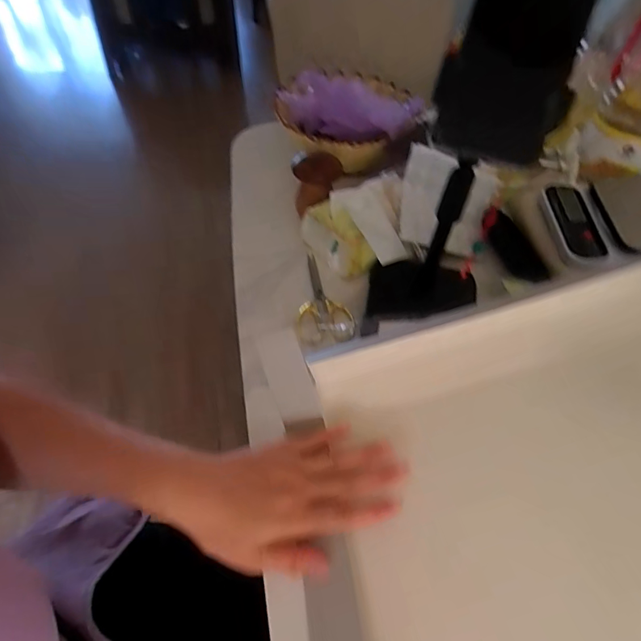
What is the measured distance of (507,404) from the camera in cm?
37.3

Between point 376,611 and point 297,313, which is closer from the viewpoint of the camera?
point 376,611

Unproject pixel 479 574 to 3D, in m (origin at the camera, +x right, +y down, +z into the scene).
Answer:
(0.130, 0.208, 0.348)

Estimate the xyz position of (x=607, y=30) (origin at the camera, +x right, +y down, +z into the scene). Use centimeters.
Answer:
(39.1, -39.5, 58.0)

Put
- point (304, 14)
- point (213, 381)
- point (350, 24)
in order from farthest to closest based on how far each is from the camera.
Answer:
point (213, 381) → point (350, 24) → point (304, 14)

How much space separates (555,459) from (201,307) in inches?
49.18

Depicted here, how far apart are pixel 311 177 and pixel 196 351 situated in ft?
3.412

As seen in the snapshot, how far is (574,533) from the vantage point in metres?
0.345

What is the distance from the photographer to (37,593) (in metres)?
0.247

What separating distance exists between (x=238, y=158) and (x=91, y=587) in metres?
0.540

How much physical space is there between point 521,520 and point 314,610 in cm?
18.8

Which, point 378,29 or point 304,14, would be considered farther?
point 378,29

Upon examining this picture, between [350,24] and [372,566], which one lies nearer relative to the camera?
[372,566]

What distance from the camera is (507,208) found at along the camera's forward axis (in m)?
0.531

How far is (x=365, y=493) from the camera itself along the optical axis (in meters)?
0.331

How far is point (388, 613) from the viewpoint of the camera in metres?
0.345

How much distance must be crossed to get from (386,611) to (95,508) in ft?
1.154

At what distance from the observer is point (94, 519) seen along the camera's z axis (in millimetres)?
480

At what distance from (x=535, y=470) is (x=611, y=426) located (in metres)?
0.072

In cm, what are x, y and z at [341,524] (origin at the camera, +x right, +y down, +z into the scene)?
(1.6, 15.6, 32.4)

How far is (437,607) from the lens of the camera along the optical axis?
343 mm

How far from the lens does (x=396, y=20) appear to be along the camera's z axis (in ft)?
3.499

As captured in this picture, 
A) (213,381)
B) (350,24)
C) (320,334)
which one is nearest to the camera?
(320,334)
